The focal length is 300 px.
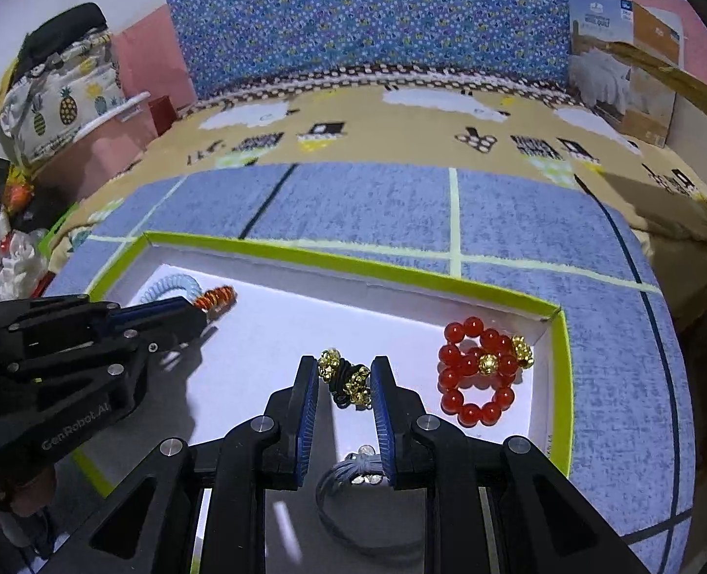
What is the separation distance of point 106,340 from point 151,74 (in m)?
1.617

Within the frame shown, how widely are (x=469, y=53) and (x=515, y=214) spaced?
1129mm

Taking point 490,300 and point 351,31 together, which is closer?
point 490,300

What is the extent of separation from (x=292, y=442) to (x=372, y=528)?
6.4 centimetres

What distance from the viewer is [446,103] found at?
0.656 meters

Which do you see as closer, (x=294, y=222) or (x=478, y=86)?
(x=294, y=222)

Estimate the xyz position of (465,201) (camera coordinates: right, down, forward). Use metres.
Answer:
(0.088, -0.067, 0.220)

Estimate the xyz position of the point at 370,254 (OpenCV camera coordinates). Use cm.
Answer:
(1.1, -2.1, 19.1)

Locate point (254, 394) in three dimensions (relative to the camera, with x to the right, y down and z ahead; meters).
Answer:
(-0.048, 0.053, 0.135)

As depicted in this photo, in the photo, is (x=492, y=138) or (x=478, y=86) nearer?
(x=492, y=138)

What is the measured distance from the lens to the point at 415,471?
61 mm

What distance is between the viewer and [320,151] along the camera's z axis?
0.470m

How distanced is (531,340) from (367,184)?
0.587 feet

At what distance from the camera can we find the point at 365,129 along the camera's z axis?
53.2 cm

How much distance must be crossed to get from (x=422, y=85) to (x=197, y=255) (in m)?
0.940

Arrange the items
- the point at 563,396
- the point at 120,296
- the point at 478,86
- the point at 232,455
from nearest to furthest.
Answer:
the point at 232,455
the point at 563,396
the point at 120,296
the point at 478,86

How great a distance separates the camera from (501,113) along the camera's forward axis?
0.605m

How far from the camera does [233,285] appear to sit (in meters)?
0.184

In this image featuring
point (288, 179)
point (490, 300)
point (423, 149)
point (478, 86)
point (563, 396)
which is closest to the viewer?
point (563, 396)

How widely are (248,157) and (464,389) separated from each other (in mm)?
508

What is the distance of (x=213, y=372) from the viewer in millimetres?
144

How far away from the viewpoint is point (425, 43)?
0.858 m

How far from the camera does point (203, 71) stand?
0.984m
